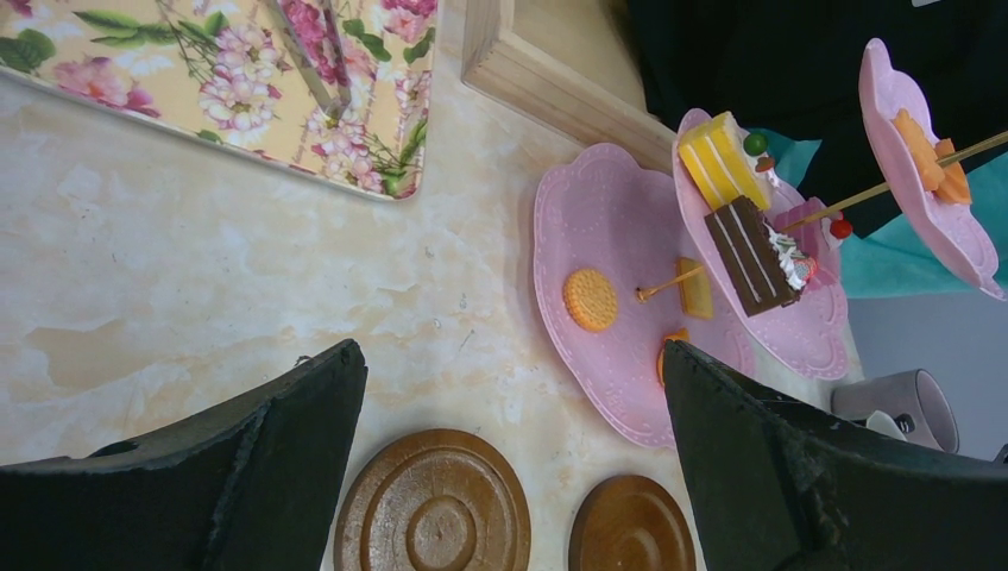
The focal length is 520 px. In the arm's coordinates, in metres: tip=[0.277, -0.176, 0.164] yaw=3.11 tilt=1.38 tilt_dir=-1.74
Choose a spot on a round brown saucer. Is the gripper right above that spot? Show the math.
Round brown saucer: pixel (435, 508)
Spot straight below the gripper: (340, 433)
Error right in the image ~ 0.054 m
Error up in the image ~ -0.033 m
Image right, in the arm's axes = (cos(yaw), sin(yaw)) = (cos(3.11), sin(3.11)) = (-1.000, 0.032)
Image up, in the arm's axes = (-sin(yaw), cos(yaw)) = (-0.032, -1.000)
Move = error right * image right + error up * image up = 0.054 * (-1.000, 0.032) + (-0.033) * (-0.032, -1.000) = (-0.053, 0.035) m
Goal = tip + move = (0.277, -0.176) + (-0.053, 0.035) = (0.224, -0.141) m
Distance to move = sqrt((-0.053)**2 + 0.035**2) = 0.064 m
Lined up (within 0.02 m)? 0.064 >= 0.02, so no
